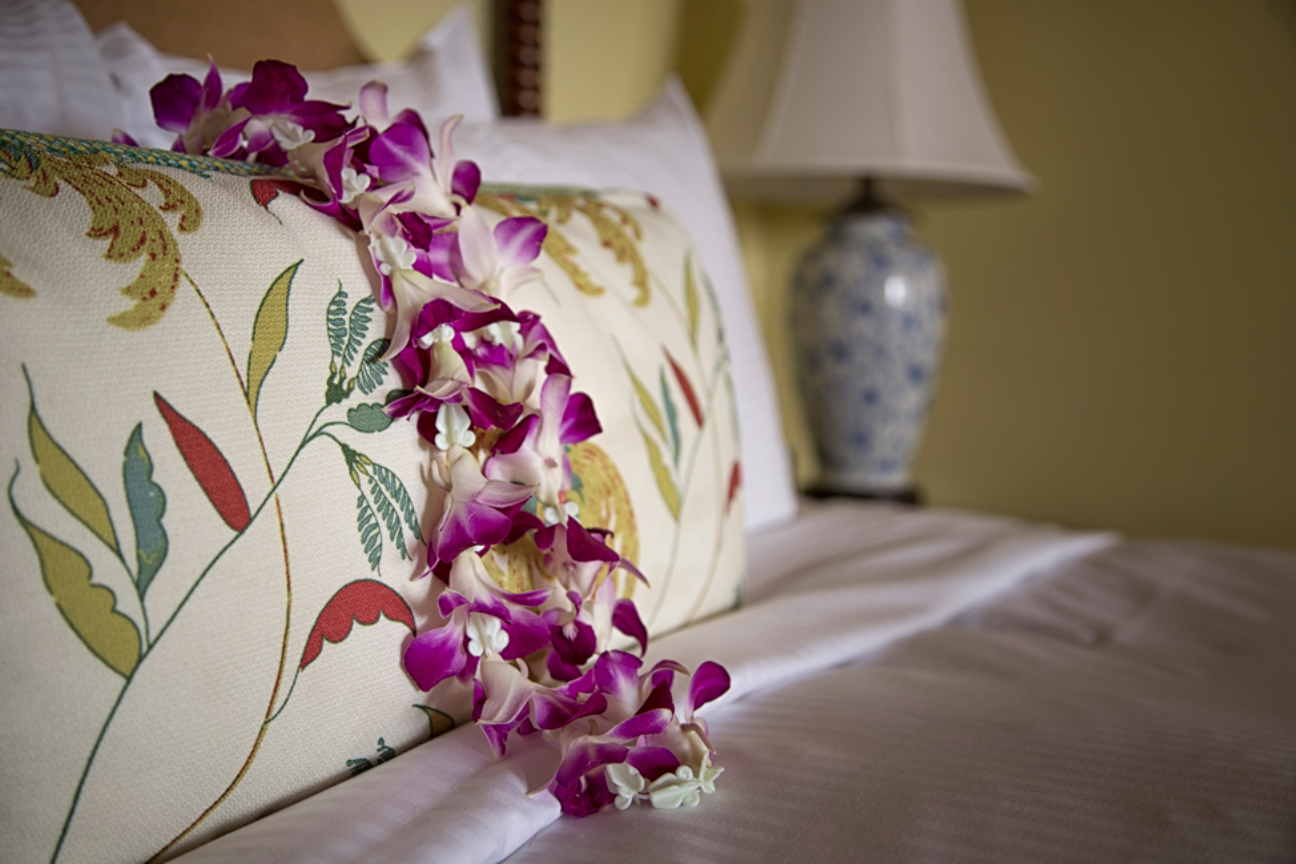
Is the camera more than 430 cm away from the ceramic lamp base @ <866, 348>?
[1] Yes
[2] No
2
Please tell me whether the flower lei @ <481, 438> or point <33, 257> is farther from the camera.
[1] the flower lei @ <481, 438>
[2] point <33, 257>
1
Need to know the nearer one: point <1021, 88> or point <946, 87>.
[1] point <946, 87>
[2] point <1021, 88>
1
